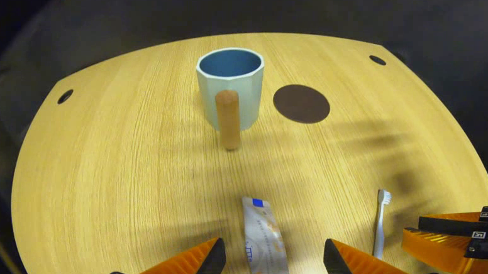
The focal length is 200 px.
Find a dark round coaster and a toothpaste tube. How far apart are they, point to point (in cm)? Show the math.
Dark round coaster: pixel (301, 104), depth ≈ 29.7 cm
Toothpaste tube: pixel (266, 260), depth ≈ 16.8 cm
Difference across the image ≈ 21.2 cm
Depth difference = 29.7 − 16.8 = 12.9 cm
Straight-line distance = √(difference across the image² + depth difference²) = √(21.2² + 12.9²) = 24.8 cm
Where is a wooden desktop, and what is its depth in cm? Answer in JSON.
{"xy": [121, 181], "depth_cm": 20.2}
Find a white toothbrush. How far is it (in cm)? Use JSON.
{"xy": [381, 222], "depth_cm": 20.8}
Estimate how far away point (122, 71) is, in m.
0.326
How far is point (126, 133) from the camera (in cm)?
24.0
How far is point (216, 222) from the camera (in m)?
0.197
